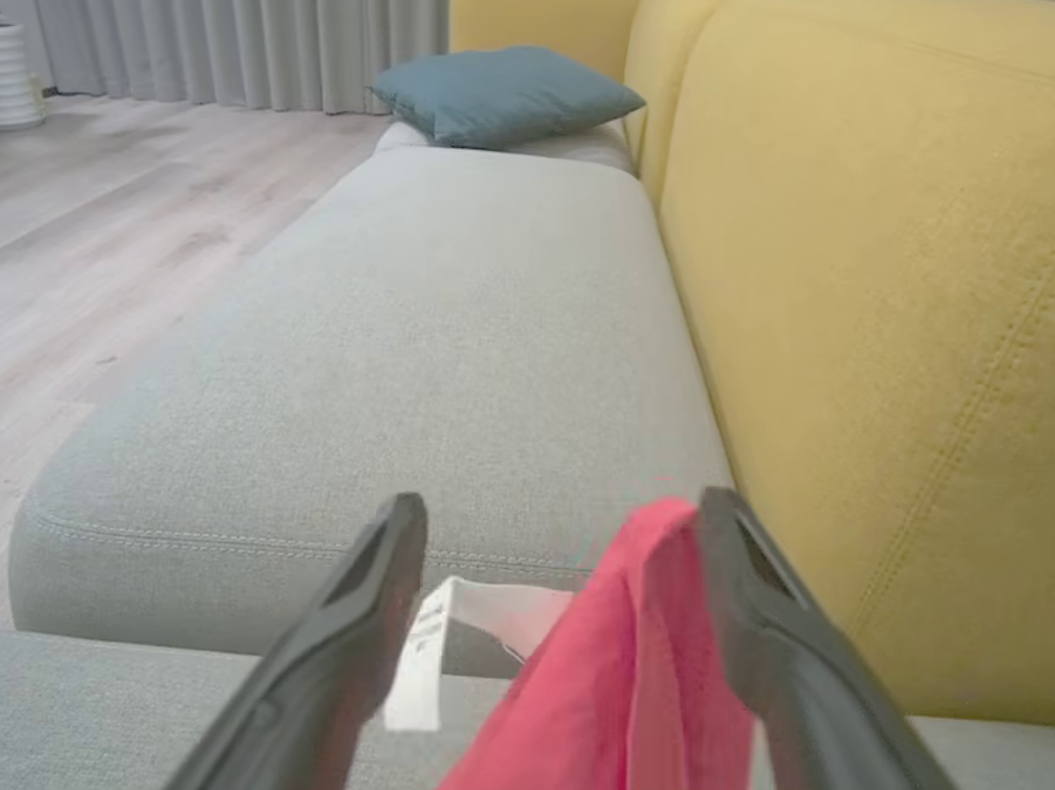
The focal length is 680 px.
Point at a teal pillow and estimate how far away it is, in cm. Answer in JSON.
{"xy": [487, 99], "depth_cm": 135.4}
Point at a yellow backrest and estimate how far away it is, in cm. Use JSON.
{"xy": [1048, 220], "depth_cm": 30.2}
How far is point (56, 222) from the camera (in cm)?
181.9
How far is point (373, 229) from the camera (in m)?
0.884
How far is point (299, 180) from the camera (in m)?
2.310
